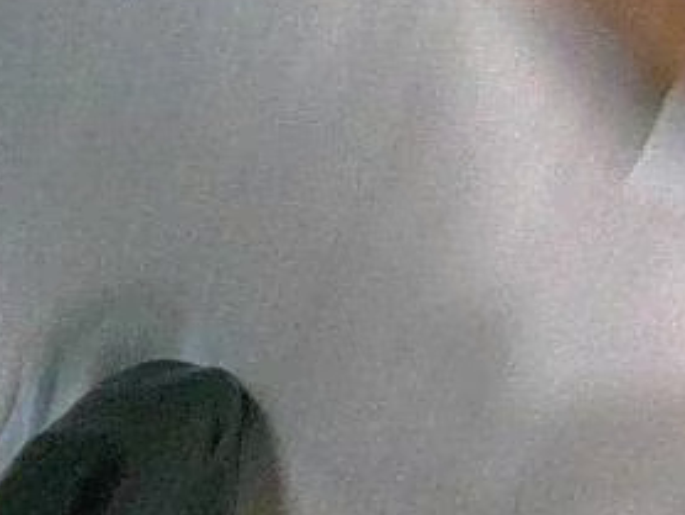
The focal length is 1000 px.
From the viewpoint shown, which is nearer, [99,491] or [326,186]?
[99,491]

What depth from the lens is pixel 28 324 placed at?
105 millimetres

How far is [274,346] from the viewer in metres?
0.107

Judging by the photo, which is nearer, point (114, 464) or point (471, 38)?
point (114, 464)

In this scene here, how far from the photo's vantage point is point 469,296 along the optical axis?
106mm

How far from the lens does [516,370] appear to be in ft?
0.348

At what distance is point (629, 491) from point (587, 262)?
0.087ft

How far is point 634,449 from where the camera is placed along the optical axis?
10.7 centimetres

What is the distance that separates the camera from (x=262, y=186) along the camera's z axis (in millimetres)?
107

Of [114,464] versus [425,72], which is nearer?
[114,464]

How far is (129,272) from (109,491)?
1.40 inches

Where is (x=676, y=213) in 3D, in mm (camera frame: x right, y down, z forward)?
(38, -5, 110)

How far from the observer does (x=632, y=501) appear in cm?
10.8

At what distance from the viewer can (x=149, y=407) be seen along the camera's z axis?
8.7cm

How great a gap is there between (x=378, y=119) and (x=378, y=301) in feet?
0.063

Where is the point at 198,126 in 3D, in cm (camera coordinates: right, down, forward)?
(-1.4, -1.3, 10.6)

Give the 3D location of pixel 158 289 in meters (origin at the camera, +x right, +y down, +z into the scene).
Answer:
(-0.019, 0.003, 0.106)

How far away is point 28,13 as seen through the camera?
0.105 metres

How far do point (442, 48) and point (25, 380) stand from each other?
0.055 m
